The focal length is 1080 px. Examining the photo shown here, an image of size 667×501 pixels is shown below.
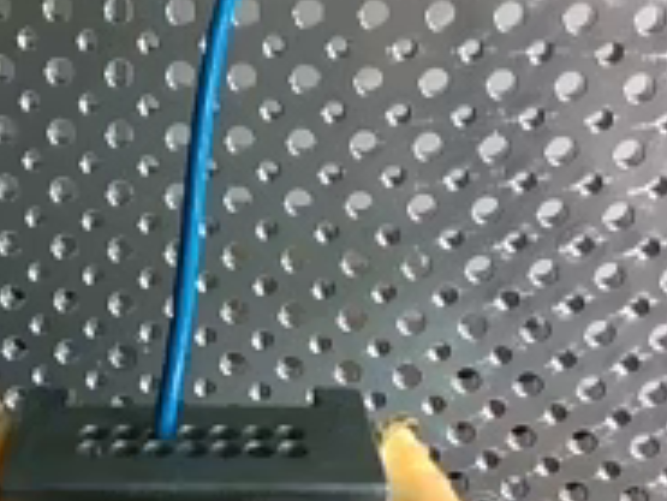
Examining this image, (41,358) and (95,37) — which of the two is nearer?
(95,37)

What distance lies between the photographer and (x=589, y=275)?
36.8 cm

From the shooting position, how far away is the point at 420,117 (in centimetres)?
35.3

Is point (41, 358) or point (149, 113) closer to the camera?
point (149, 113)

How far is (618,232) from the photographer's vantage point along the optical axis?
0.364 meters

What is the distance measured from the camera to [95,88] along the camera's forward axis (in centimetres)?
35.1

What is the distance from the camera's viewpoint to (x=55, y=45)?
0.347 meters

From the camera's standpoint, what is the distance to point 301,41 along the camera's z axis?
0.346m

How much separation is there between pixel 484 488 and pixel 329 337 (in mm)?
79

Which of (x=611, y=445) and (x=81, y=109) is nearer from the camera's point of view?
(x=81, y=109)

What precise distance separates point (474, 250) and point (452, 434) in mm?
69

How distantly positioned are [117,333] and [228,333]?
0.131 feet

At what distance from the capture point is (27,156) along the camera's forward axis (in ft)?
1.181

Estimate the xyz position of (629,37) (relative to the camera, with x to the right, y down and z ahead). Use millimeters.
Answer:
(86, -63, 346)

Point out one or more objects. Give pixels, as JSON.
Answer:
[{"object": "blue cable", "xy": [200, 160]}, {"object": "black connector", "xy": [192, 470]}]

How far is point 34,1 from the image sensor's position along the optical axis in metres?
0.343

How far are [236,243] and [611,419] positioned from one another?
0.461ft

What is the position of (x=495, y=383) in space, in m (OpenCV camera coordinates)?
(0.055, 0.046, 0.380)
